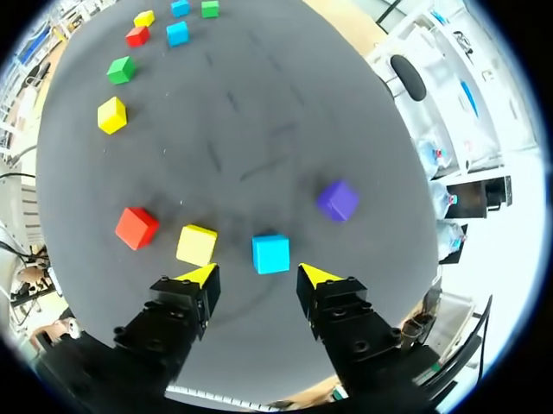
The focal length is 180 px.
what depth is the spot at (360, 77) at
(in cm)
It's about 23.2 centimeters away.
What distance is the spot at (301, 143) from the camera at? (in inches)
Somewhere near 7.9 inches.
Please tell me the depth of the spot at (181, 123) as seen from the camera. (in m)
Looks like 0.178 meters.
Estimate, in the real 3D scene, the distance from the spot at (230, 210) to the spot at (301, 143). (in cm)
Looks like 11.0 centimeters.
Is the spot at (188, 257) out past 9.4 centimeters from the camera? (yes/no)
Yes.
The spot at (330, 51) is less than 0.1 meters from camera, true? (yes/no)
No.
